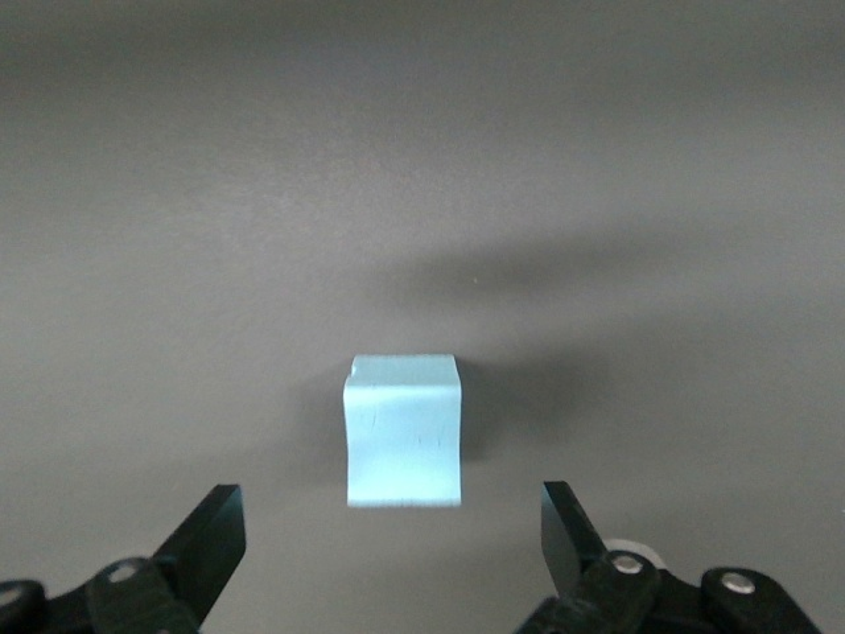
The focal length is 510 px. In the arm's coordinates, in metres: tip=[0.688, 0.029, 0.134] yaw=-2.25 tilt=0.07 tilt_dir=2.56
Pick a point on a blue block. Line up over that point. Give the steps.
Blue block: pixel (400, 399)
Going straight down, the gripper lands at: (403, 426)
Offset right in the image ≈ -0.001 m
Offset up in the image ≈ 0.013 m
Image right, in the arm's axes = (cos(yaw), sin(yaw)) = (cos(-2.25), sin(-2.25)) = (-0.628, -0.778)
Image up, in the arm's axes = (-sin(yaw), cos(yaw)) = (0.778, -0.628)
Move = offset right · image right + offset up · image up = -0.001 · (-0.628, -0.778) + 0.013 · (0.778, -0.628) = (0.011, -0.007) m
New position = tip + move = (0.688, 0.029) + (0.011, -0.007) = (0.699, 0.022) m
Distance to move = √(0.011² + (-0.007)²) = 0.013 m
Already lined up (within 0.02 m)? 0.013 < 0.02, so yes
